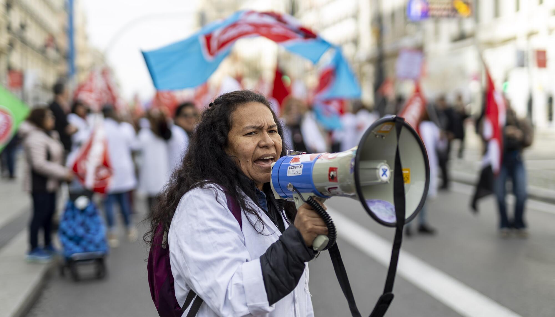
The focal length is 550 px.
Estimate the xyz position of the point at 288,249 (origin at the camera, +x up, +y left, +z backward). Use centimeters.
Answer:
(-27, -3, -164)

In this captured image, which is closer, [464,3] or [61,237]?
[61,237]

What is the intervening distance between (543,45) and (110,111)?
21383 millimetres

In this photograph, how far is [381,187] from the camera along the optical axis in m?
1.69

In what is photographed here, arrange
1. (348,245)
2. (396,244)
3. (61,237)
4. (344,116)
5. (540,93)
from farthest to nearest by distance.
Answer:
(540,93), (344,116), (348,245), (61,237), (396,244)

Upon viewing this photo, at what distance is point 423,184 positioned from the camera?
67.9 inches

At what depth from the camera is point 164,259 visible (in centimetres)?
196

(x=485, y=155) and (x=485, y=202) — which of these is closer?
(x=485, y=155)

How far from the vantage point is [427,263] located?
5898 millimetres

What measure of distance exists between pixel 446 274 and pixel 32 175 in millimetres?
4512

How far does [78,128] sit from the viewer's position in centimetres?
920

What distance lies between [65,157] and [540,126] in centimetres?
2137

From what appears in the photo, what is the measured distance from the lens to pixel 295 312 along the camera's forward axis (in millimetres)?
1887

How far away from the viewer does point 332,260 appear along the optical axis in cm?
188

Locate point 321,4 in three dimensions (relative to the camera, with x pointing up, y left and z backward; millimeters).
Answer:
(16010, -4556, -56812)

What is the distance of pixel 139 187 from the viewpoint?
939 centimetres

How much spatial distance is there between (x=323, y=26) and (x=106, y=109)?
5096 cm

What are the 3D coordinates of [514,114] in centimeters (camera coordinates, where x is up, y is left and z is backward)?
(58, -312, -721)

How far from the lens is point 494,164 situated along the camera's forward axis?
710cm

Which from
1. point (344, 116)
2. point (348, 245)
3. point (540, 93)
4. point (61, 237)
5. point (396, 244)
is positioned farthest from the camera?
point (540, 93)

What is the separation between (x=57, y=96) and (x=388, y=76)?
33.5 m

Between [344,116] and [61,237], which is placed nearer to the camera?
[61,237]

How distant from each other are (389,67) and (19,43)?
1103 inches
